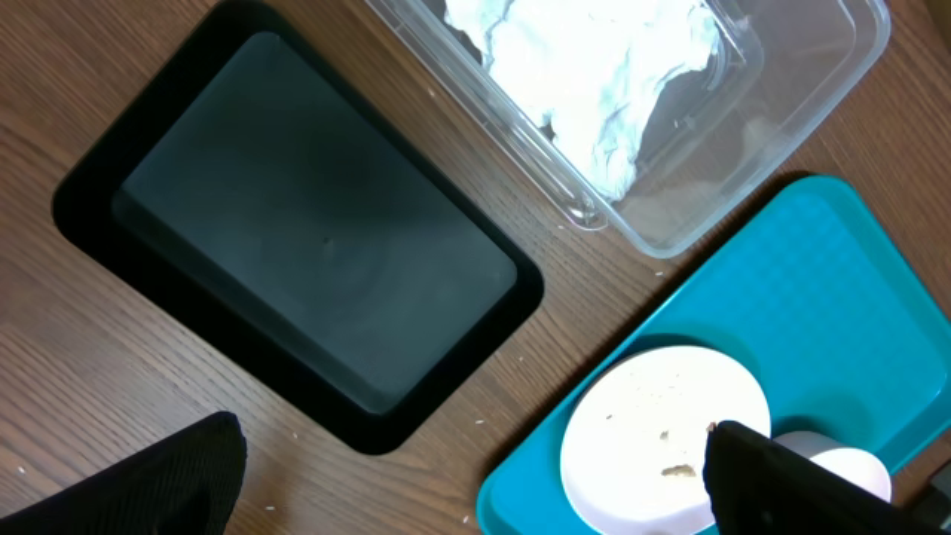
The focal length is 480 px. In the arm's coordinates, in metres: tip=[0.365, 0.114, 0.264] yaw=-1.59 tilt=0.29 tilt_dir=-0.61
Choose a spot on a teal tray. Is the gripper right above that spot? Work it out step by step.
Teal tray: at (807, 302)
Spot straight below the gripper: (417, 236)
Offset right in the image ~ 0.334 m
Offset up in the image ~ -0.061 m
Image right, in the arm's axes = (cos(yaw), sin(yaw)) = (cos(-1.59), sin(-1.59)) = (-0.019, -1.000)
Image up, in the arm's axes = (-sin(yaw), cos(yaw)) = (1.000, -0.019)
Move = offset right * image right + offset up * image up = 0.334 * (-0.019, -1.000) + (-0.061) * (1.000, -0.019) = (-0.067, -0.333) m
Goal = tip + move = (0.365, 0.114) + (-0.067, -0.333) = (0.298, -0.219) m
Distance to move = sqrt((-0.067)**2 + (-0.333)**2) = 0.340 m
Lined up (within 0.02 m)? 0.340 >= 0.02, so no
